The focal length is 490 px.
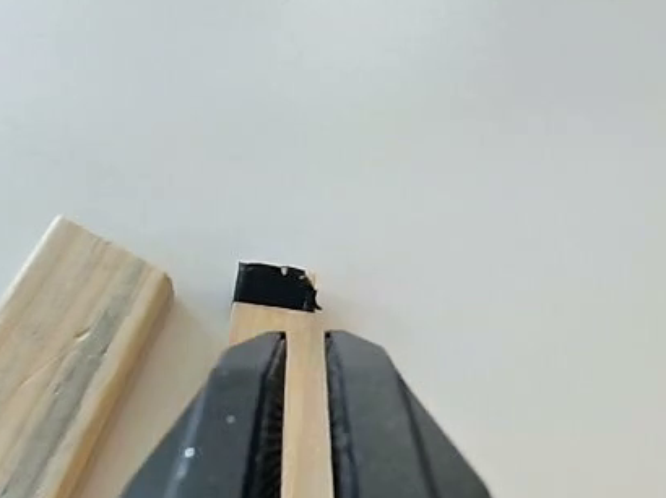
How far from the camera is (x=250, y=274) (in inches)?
5.63

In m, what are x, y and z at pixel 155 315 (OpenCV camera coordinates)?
(-0.048, 0.018, 0.131)

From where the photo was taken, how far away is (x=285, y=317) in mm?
139

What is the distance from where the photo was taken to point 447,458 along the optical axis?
6.1 cm

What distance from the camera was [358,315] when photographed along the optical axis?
15.3 cm

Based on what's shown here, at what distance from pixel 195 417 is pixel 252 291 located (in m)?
0.076

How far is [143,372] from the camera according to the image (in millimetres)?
135

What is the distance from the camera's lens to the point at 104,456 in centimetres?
12.2

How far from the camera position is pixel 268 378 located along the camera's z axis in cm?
7.3

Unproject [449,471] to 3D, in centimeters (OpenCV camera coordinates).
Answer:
(1.5, 2.8, 6.0)

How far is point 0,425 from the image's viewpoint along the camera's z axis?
103 mm

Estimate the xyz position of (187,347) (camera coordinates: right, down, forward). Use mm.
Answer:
(-42, 29, 140)

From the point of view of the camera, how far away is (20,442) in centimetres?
10.2
